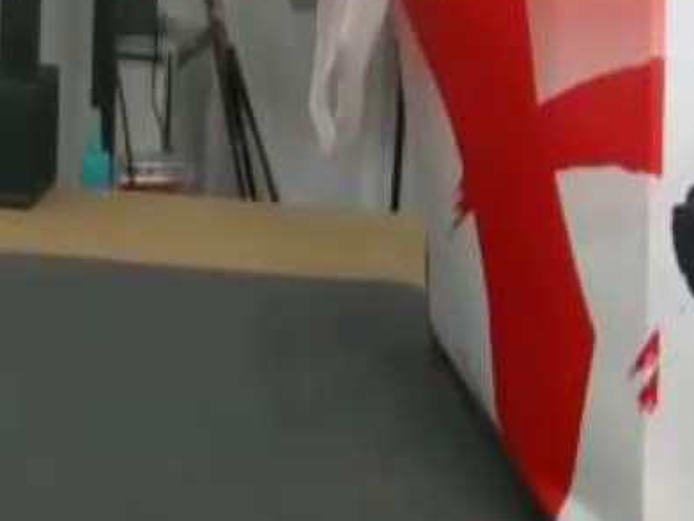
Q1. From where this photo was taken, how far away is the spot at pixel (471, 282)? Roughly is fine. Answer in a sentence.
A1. The spot at pixel (471, 282) is at a depth of 39 centimetres.

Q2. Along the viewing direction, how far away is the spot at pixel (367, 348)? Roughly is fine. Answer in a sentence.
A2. From where the picture was taken, the spot at pixel (367, 348) is about 57 centimetres away.

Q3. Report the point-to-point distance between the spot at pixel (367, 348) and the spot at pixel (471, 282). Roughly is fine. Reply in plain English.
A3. Straight-line distance, the spot at pixel (367, 348) to the spot at pixel (471, 282): 18 centimetres.

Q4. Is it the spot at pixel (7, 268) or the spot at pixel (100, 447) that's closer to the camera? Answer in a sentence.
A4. The spot at pixel (7, 268) and the spot at pixel (100, 447) differ in depth, and the closer of them is the spot at pixel (100, 447).

